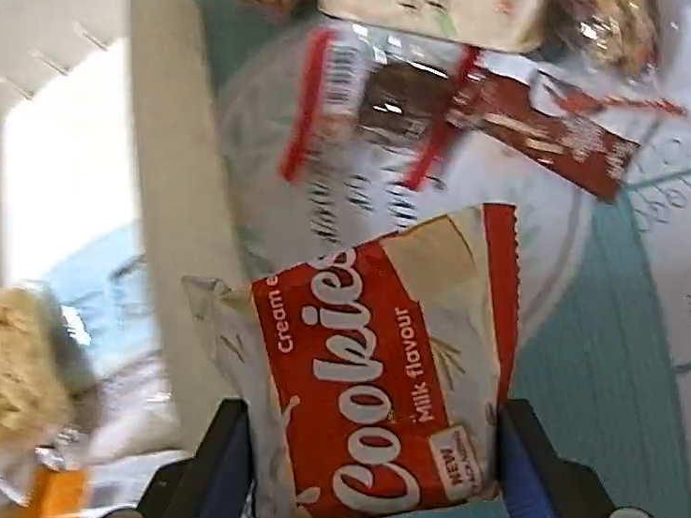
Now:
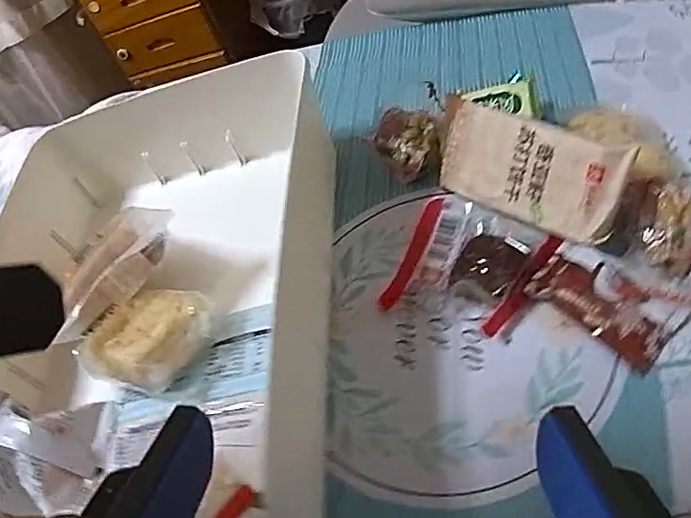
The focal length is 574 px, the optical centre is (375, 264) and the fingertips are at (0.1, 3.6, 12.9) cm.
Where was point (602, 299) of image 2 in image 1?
[545, 117]
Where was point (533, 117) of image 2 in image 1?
out of view
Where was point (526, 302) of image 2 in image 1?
[454, 133]
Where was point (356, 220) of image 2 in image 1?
[237, 79]
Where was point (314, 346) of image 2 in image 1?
[214, 248]
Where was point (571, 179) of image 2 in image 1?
out of view
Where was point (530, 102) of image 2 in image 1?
out of view
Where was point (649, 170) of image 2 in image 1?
out of view
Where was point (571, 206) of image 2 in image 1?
[485, 10]
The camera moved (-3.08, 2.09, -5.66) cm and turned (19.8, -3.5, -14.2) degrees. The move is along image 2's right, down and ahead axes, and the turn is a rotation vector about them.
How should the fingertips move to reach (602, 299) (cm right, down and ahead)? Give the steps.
Same point in image 1: (545, 117)
Lens distortion: too large to triangulate
Depth by eye: about 29.2 cm
Right of the camera: about 12.2 cm
Down from the camera: about 1.9 cm
From the fingertips = (right, down, depth) - fingertips = (12.2, 1.9, 29.2) - (0.1, 3.6, 12.9) = (12.1, -1.7, 16.3) cm
Between the fingers? no
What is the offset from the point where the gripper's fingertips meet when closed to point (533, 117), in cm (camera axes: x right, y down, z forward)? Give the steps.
Same point in image 1: out of view, so can't triangulate
Depth by eye: about 33.5 cm
Right of the camera: about 9.7 cm
Down from the camera: about -9.0 cm
From the fingertips = (right, down, depth) - fingertips = (9.7, -9.0, 33.5) - (0.1, 3.6, 12.9) = (9.6, -12.6, 20.6) cm
Between the fingers? no
